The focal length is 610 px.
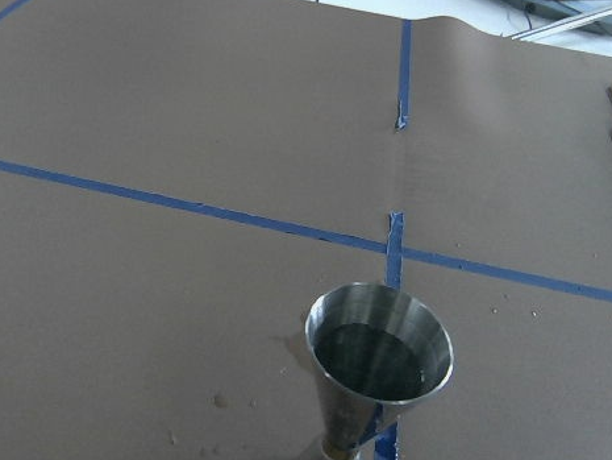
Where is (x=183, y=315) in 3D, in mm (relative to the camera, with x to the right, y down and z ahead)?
(-69, 48, 342)

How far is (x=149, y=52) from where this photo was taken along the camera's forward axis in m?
0.567

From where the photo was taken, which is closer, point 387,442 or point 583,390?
point 387,442

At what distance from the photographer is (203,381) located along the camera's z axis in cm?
31.3

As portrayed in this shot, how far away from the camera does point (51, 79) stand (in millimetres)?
507

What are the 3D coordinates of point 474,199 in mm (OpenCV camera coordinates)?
(125, -23, 465)

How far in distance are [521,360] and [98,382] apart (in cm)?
23.0

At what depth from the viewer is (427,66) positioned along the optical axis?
626mm

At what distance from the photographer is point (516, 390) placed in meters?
0.339

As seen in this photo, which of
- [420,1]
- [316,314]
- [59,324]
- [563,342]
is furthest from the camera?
[420,1]

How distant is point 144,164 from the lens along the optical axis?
43.9cm

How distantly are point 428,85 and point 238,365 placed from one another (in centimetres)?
37.6

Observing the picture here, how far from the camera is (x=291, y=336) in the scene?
0.343m

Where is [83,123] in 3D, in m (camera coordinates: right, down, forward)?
(-0.174, -0.083, 0.466)

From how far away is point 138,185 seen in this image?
42.0 centimetres

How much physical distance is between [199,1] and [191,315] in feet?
1.471

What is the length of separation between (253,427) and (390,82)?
0.389 m

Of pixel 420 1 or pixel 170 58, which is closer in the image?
pixel 170 58

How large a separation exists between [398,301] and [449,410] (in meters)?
0.133

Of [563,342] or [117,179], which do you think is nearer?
[563,342]

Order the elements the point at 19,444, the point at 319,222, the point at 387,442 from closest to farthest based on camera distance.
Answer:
the point at 19,444 < the point at 387,442 < the point at 319,222

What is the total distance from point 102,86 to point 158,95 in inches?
1.97

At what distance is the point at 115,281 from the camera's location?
0.352m
